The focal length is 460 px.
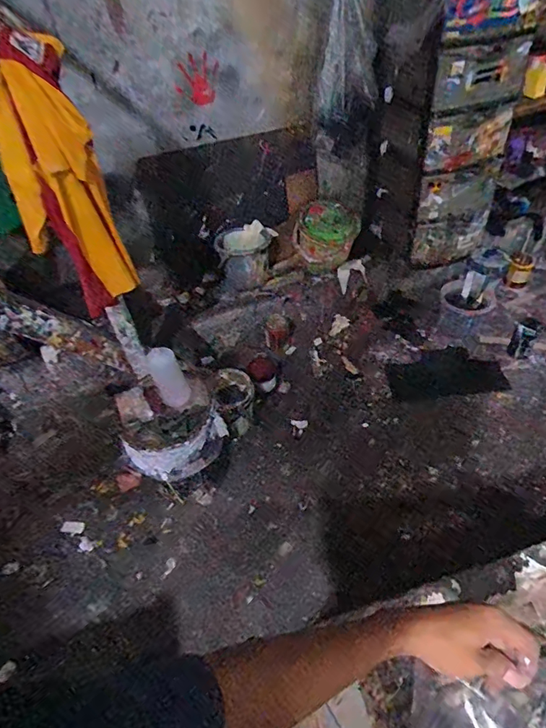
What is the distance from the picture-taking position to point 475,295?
210.5 centimetres

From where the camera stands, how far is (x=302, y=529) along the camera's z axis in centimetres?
151.3

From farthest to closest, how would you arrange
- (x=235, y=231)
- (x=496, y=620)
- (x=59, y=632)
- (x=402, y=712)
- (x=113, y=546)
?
(x=235, y=231)
(x=113, y=546)
(x=59, y=632)
(x=402, y=712)
(x=496, y=620)

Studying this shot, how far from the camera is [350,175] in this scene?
2036mm

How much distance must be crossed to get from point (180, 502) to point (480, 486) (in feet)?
3.386

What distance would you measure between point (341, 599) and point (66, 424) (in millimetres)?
1159

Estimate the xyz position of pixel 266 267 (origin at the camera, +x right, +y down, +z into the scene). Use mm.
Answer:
(-25, -427, 2051)

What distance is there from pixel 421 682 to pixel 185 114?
6.332ft

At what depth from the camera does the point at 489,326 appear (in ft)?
6.584

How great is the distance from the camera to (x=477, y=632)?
1.560ft

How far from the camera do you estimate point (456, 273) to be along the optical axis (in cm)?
213.5

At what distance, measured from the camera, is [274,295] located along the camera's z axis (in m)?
2.060

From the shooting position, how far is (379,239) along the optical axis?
205.6 cm

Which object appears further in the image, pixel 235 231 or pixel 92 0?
pixel 235 231

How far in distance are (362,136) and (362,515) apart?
1.522 meters

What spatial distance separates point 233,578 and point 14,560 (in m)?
0.674

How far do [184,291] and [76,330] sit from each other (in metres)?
0.860

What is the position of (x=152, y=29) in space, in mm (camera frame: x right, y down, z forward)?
(-409, -1138, 1573)

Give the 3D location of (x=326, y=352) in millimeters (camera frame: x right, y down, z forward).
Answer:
(240, -53, 2044)

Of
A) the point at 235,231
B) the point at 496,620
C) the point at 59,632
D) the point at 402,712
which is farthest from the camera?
the point at 235,231

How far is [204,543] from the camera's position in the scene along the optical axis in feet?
4.953

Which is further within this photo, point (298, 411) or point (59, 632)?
point (298, 411)
